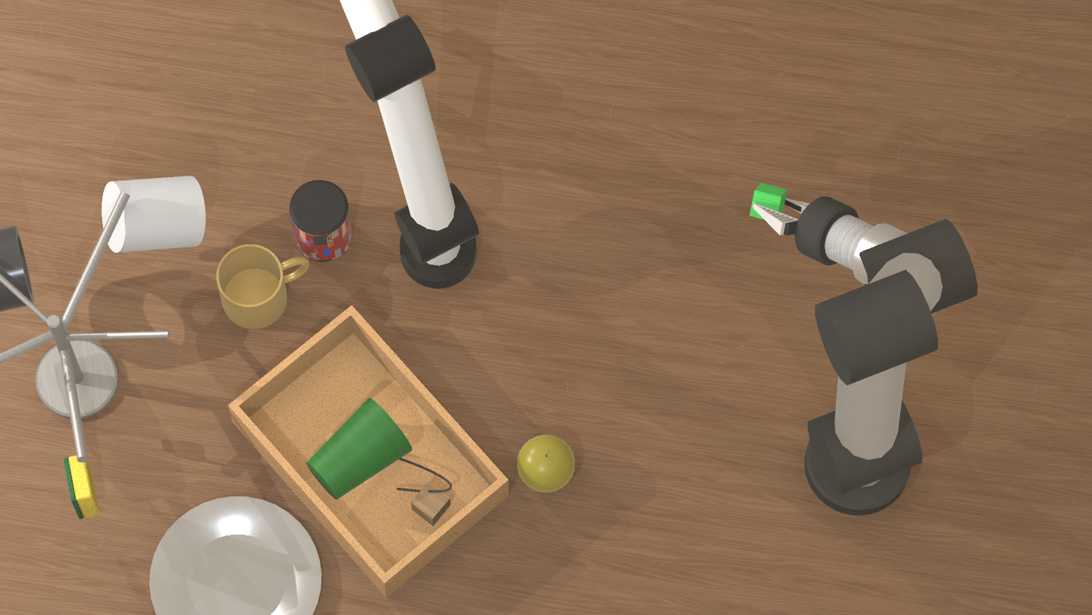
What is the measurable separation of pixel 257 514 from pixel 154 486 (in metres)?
0.14

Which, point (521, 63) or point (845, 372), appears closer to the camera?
point (845, 372)

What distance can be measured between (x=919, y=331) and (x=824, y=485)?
440mm

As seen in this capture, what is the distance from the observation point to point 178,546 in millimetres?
4288

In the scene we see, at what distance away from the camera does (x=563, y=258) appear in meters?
4.43

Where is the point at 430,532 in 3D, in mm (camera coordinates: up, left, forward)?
(-280, 143, 4306)

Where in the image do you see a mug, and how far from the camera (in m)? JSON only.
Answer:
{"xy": [156, 214], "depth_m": 4.249}

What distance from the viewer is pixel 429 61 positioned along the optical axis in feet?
13.19

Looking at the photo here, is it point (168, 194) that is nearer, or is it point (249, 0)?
point (168, 194)

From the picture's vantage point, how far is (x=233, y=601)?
4275 millimetres

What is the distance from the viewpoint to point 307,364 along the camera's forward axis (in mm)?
4352

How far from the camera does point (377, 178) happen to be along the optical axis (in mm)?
4458

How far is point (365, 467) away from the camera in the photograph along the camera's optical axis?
4.25 meters

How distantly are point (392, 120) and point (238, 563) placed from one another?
606 mm

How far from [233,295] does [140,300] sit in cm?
11.9

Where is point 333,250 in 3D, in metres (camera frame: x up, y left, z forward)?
(0.073, 0.270, 4.384)

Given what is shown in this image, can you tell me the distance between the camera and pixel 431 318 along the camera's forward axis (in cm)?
439.9

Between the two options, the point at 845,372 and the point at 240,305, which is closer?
the point at 845,372
